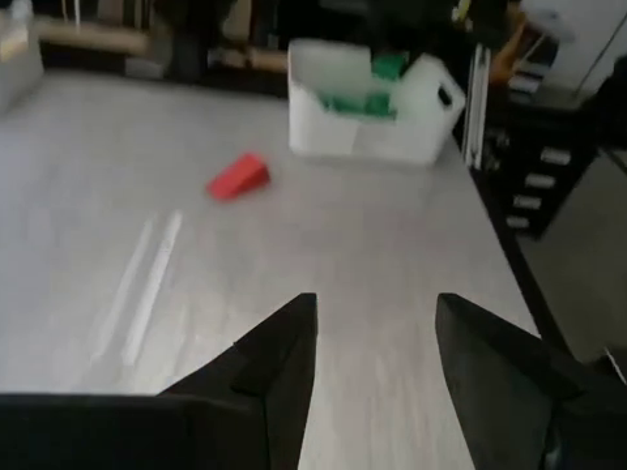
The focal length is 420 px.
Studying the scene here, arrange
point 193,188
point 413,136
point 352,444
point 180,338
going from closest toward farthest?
point 352,444 → point 180,338 → point 193,188 → point 413,136

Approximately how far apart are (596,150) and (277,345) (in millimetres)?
695

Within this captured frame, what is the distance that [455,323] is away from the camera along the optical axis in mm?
88

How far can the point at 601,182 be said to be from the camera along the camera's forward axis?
2.133 m

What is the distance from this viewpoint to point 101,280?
12.78 inches

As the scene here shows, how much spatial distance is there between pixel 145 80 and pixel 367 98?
0.300 m

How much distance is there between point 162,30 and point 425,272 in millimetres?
475

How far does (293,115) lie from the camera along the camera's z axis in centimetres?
46.1

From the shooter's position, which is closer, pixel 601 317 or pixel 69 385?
pixel 69 385

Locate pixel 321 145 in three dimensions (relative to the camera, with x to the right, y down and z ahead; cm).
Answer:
(1.0, -9.9, 46.9)

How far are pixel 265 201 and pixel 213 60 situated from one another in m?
0.292

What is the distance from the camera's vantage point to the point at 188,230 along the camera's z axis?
1.233 feet

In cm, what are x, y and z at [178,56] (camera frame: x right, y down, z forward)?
(-17.6, -23.3, 55.6)

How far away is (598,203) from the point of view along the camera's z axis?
198.2 centimetres

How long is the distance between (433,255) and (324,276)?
109 millimetres

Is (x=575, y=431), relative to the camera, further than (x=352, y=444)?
No

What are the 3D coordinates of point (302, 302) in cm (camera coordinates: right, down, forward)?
(-0.3, 1.6, 9.9)

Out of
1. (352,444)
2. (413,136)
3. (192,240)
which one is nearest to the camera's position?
(352,444)

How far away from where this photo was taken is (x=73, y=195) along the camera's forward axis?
39.1 cm

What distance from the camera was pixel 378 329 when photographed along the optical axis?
1.054 ft

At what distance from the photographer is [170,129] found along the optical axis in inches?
19.43

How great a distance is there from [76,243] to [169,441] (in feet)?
1.181

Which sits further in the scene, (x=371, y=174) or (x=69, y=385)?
(x=371, y=174)
